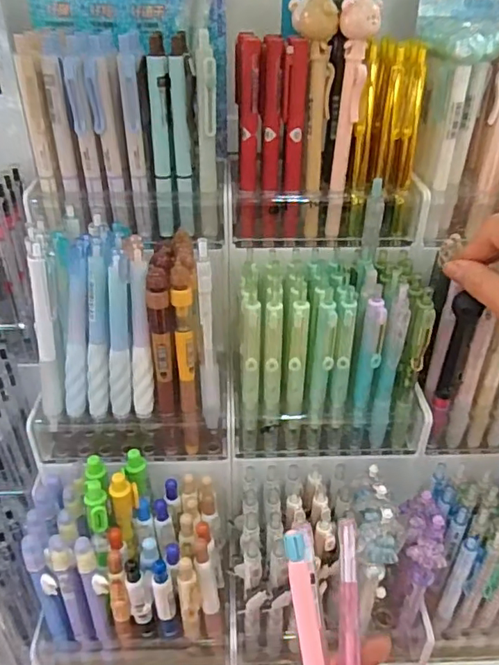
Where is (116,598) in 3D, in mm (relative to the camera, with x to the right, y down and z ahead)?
(-89, 179, 355)

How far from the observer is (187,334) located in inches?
13.50

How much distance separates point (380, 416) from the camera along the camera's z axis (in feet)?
1.268

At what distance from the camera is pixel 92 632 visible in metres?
0.378

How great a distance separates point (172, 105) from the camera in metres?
0.345

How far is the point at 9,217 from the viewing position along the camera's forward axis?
14.80 inches

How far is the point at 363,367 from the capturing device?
1.182ft

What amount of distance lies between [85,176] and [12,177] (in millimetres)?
68

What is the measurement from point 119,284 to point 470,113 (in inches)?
10.48

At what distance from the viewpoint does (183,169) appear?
1.206ft

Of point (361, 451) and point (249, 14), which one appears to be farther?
point (249, 14)

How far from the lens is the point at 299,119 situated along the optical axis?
350mm

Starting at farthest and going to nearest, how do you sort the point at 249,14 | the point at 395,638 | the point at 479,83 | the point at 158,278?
1. the point at 249,14
2. the point at 395,638
3. the point at 479,83
4. the point at 158,278

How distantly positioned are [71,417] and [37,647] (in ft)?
0.561

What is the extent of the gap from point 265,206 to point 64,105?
14.7 cm

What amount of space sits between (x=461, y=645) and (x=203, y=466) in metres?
0.236

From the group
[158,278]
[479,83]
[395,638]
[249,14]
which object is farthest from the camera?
[249,14]

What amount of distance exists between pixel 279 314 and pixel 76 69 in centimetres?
19.4

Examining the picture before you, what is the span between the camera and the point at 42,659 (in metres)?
0.386

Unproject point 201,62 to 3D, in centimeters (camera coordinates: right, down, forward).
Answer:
(-2.9, -16.5, 32.4)

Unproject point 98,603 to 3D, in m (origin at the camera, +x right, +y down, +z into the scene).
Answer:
(-0.102, 0.183, 0.357)

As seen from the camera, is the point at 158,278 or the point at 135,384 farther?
the point at 135,384

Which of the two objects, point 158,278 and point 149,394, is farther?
point 149,394
